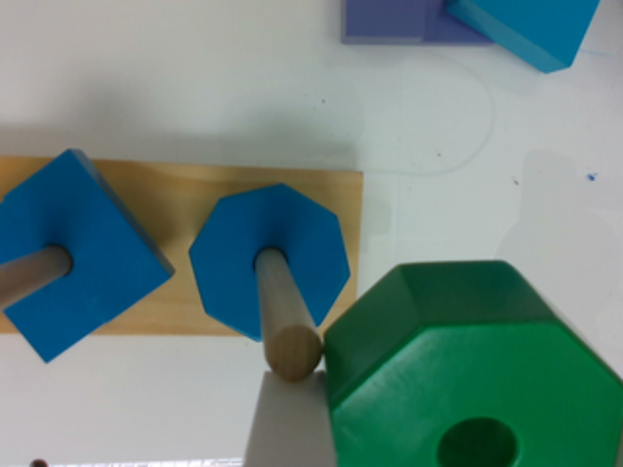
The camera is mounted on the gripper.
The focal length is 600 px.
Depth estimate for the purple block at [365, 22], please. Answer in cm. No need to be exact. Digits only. 29
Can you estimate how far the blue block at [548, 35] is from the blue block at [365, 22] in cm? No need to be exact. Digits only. 9
